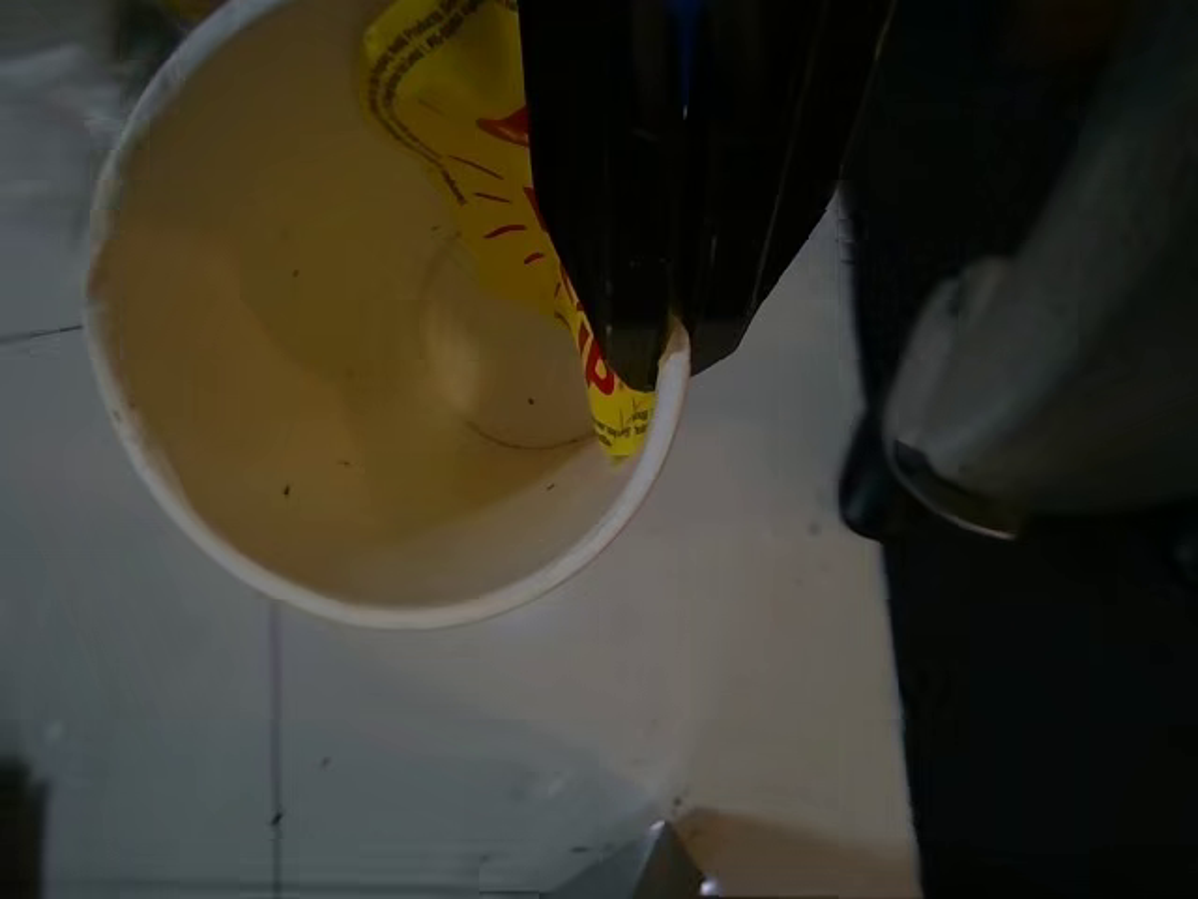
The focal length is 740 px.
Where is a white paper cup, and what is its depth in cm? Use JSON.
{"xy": [364, 429], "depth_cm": 15.3}
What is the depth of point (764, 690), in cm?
60.1
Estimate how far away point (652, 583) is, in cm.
62.6
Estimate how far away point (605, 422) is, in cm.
12.2
